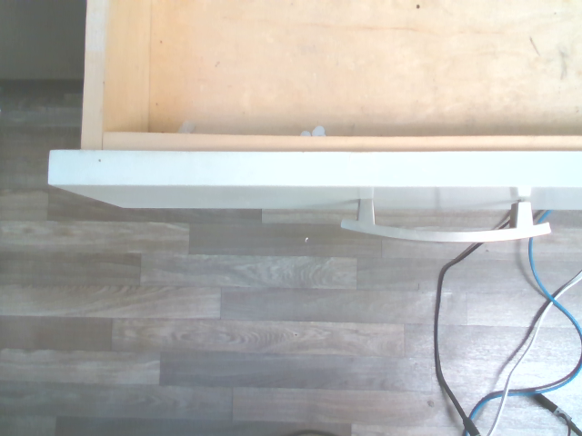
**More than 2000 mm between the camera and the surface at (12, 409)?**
No

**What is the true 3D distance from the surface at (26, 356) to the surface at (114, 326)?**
About 186 mm

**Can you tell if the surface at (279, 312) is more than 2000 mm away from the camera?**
No

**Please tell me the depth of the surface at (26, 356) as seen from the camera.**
About 1123 mm

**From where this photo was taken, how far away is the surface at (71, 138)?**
About 1145 mm

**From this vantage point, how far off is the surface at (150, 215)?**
About 1130 mm

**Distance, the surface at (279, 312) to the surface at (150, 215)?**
About 330 mm

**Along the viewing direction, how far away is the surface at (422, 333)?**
About 1099 mm

